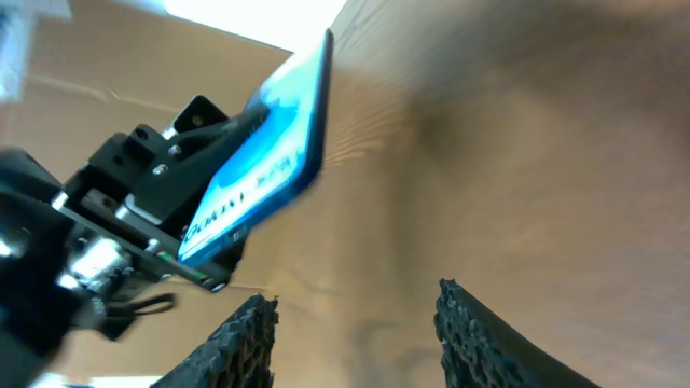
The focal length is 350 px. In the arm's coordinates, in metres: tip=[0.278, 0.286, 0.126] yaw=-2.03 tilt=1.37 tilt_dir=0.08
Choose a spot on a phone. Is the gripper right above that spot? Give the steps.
Phone: pixel (266, 174)
Spot straight below the gripper: (665, 351)
Gap right in the image ≈ -0.013 m
Gap up in the image ≈ 0.051 m
Image right, in the arm's axes = (cos(yaw), sin(yaw)) = (cos(-2.03), sin(-2.03)) = (-0.443, -0.896)
Image up, in the arm's axes = (-sin(yaw), cos(yaw)) = (0.896, -0.443)
Move = gap right × image right + gap up × image up = -0.013 × (-0.443, -0.896) + 0.051 × (0.896, -0.443) = (0.051, -0.011) m
Goal = tip + move = (0.278, 0.286) + (0.051, -0.011) = (0.329, 0.275) m
Length of the move = √(0.051² + (-0.011)²) = 0.052 m
Lined up (within 0.02 m)? 0.052 ≥ 0.02, so no
